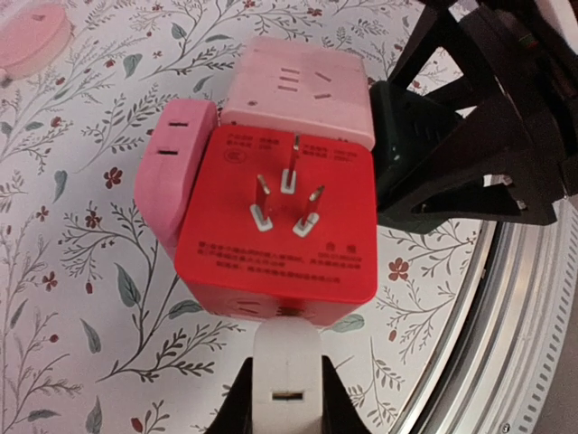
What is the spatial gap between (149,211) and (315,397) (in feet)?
0.23

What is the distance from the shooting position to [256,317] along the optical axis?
114 millimetres

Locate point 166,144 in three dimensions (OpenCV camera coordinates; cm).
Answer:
(-3.8, -2.2, 9.2)

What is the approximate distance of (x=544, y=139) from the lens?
62 mm

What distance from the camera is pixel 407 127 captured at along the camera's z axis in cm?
12.4

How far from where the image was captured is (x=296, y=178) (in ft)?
0.33

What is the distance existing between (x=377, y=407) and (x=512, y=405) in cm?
14.6

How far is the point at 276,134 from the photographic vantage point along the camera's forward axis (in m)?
0.11

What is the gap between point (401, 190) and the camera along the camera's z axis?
0.12 m

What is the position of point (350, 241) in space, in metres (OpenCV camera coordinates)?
(0.019, 0.009, 0.091)

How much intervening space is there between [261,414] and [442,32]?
6.33 inches

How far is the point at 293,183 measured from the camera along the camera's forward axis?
98mm

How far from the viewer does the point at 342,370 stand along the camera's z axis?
0.623 ft

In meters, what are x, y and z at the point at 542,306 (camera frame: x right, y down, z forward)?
(0.256, 0.094, 0.225)

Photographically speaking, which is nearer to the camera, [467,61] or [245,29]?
[467,61]

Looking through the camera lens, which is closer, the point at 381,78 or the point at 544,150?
the point at 544,150

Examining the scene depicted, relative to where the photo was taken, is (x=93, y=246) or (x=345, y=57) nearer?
(x=345, y=57)

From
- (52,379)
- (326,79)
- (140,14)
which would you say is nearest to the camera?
(326,79)

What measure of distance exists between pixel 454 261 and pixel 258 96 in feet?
0.68

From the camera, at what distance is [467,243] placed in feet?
0.77

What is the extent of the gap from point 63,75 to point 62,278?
8.00 inches

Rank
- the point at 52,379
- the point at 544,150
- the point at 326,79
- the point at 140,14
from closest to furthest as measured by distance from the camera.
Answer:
1. the point at 544,150
2. the point at 326,79
3. the point at 52,379
4. the point at 140,14

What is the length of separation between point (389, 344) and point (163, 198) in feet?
0.61
